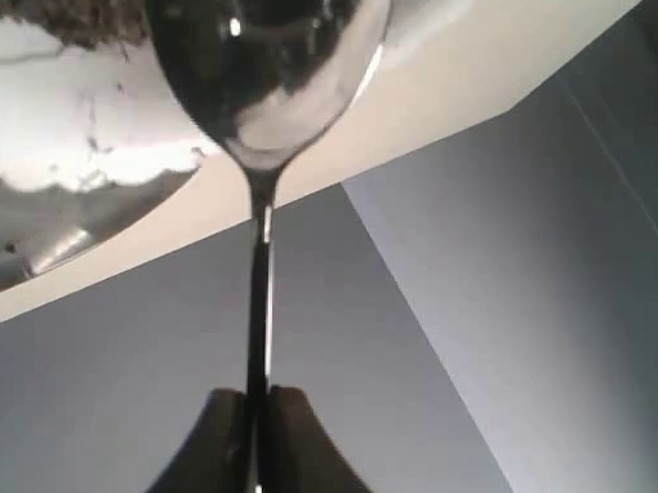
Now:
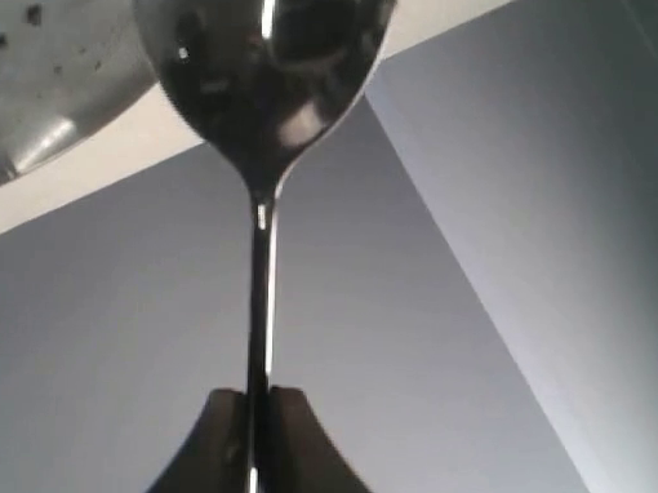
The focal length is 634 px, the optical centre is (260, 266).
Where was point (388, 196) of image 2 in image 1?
[372, 290]
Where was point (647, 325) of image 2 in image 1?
[621, 426]
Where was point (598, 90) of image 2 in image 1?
[570, 197]
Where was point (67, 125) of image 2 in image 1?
[83, 235]
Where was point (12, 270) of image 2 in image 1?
[3, 349]
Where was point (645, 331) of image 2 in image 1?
[619, 431]
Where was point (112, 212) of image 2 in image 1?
[106, 295]
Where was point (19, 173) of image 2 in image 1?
[36, 274]
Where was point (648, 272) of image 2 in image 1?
[621, 373]
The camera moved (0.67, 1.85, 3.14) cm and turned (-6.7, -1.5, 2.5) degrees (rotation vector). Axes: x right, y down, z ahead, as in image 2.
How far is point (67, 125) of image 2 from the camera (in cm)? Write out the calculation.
Match in image 1: (83, 235)
Lens distortion: small
With the camera's turn undone = (83, 235) rotated by (6.7, 1.5, -2.5) degrees = (96, 168)
Disparity in y = 168 - 125 = 43 px
Pixels from centre = 168 - 266 = -98 px
Depth = (focal length * move down - pixels from centre * move ahead) / disparity = (634 * 1.85 - (-98) * 3.14) / 43 = (1172.9 - (-307.72)) / 43 = 1480.62 / 43 = 34.4 cm
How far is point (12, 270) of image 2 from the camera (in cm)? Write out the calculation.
Match in image 1: (3, 349)
Lens distortion: small
With the camera's turn undone = (3, 349) rotated by (6.7, 1.5, -2.5) degrees = (27, 284)
Disparity in x = 27 - 12 = 15 px
Pixels from centre = 27 - 260 = -233 px
Depth = (focal length * move right - pixels from centre * move ahead) / disparity = (634 * 0.67 - (-233) * 3.14) / 15 = (424.78 - (-731.62)) / 15 = 1156.4 / 15 = 77.1 cm
